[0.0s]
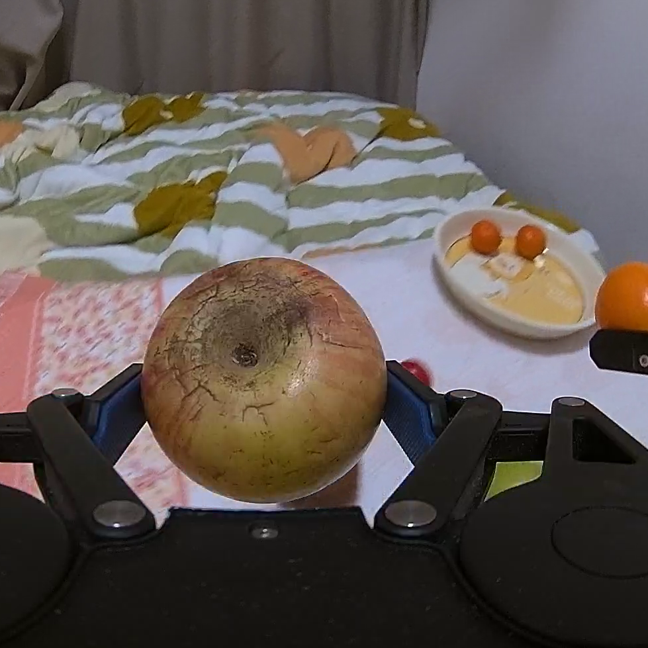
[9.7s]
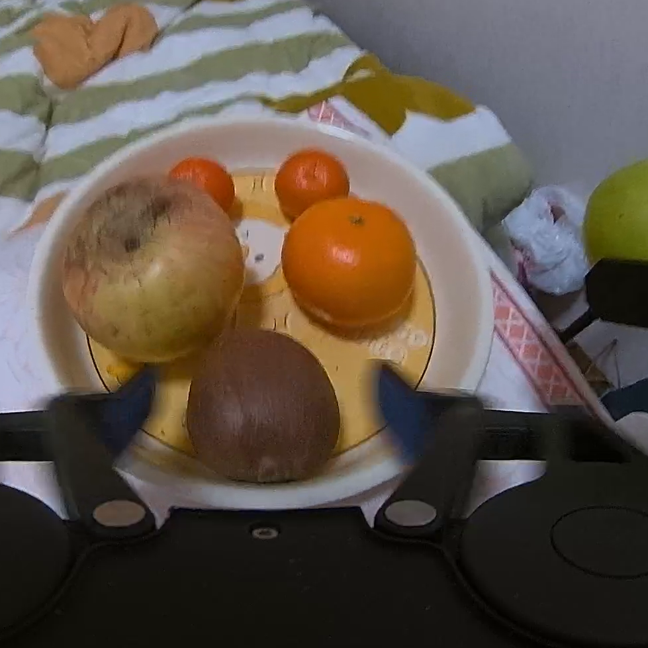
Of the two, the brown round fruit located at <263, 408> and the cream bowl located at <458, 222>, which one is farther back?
The cream bowl.
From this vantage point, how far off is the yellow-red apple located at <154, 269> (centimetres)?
Approximately 16.4 centimeters.
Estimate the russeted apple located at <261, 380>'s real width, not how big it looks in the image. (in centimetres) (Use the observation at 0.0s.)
Approximately 6.4 centimeters.
